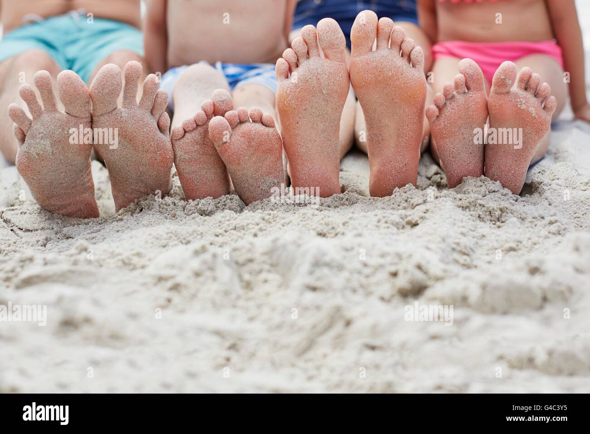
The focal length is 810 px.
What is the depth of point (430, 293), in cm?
90.5
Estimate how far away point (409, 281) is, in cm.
91.0
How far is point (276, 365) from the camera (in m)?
0.855
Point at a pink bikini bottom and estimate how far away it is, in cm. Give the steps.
Position in the image: (496, 52)
Edges: (432, 52), (560, 51)
Span in pixels = √((560 − 432)² + (52 − 51)²) = 128 px
True span ≈ 23.0 cm
Depth = focal length × true span / span in pixels = 810 × 23.0 / 128 = 145.5 cm
